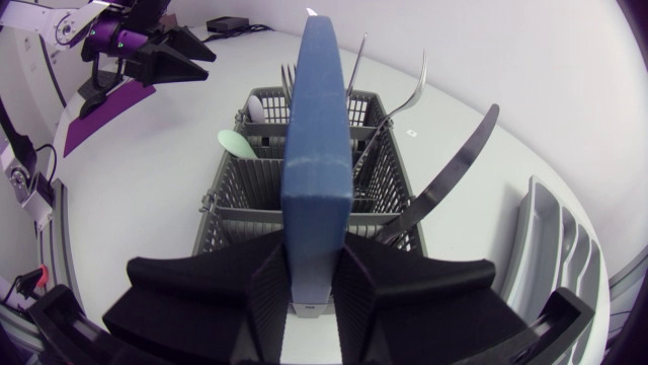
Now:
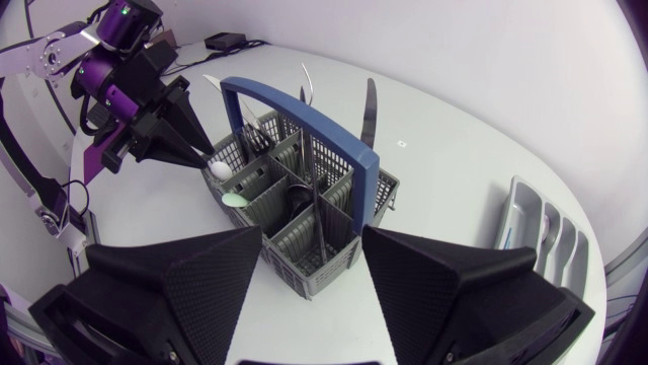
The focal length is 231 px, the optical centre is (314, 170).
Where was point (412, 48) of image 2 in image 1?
[424, 40]
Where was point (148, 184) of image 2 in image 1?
[124, 157]
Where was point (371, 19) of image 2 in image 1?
[382, 8]
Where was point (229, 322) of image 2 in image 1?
on the gripper
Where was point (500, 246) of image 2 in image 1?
[523, 250]
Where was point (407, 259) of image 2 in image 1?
on the gripper
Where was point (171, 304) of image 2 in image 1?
on the gripper
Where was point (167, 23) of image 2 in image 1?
[171, 8]
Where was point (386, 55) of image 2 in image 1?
[395, 46]
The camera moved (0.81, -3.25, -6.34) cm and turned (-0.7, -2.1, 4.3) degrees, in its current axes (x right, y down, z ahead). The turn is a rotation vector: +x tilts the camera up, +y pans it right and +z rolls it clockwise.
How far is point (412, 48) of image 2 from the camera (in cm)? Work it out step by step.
Same point in image 1: (424, 40)
Lens distortion: too large to triangulate
Estimated depth ≈ 55.4 cm
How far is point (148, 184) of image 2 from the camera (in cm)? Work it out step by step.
Same point in image 1: (124, 157)
Lens distortion: too large to triangulate
Estimated depth ≈ 41.6 cm
